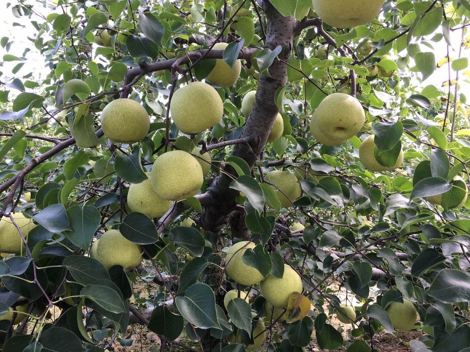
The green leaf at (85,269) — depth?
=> 0.565 m
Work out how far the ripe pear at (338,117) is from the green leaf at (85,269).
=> 0.478 m
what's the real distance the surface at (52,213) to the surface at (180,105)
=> 0.253 m
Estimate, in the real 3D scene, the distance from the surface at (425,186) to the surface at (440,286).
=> 0.150 m
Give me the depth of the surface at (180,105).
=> 0.632 m
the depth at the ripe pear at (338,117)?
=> 0.682 m
